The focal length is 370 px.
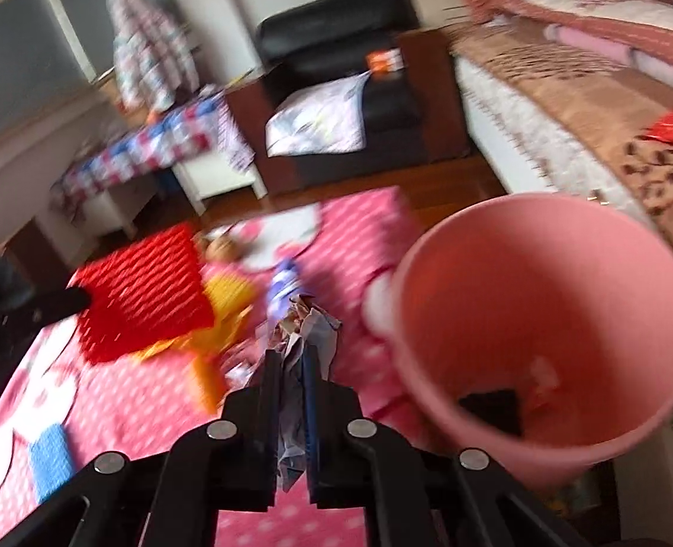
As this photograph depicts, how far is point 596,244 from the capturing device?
0.259 meters

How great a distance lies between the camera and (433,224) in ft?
3.813

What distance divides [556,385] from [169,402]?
0.394m

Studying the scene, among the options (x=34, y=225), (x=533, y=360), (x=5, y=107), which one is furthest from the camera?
(x=5, y=107)

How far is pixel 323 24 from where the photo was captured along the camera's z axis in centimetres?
150.6

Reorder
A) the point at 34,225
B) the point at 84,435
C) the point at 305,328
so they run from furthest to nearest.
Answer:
1. the point at 34,225
2. the point at 84,435
3. the point at 305,328

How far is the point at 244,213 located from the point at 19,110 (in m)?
1.605

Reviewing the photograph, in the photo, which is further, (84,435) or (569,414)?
(569,414)

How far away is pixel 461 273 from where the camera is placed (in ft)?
0.985

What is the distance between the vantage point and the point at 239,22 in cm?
159.9

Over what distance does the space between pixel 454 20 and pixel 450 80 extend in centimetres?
62.3

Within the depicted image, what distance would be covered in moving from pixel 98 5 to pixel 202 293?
2.713 m

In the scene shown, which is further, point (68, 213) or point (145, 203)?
point (145, 203)

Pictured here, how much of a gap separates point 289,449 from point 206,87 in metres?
1.830

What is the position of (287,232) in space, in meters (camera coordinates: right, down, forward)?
(-0.054, -0.046, 0.403)

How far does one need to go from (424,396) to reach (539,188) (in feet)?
2.375

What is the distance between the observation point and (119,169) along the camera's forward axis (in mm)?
1571

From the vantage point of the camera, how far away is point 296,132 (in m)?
1.343

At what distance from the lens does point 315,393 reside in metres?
0.094

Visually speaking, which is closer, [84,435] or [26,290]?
[84,435]

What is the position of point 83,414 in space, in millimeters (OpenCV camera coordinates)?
(-246, 145, 278)

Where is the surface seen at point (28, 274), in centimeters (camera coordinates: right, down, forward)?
(-104.1, 1.2, 91.9)

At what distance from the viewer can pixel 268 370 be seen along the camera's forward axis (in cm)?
10.3
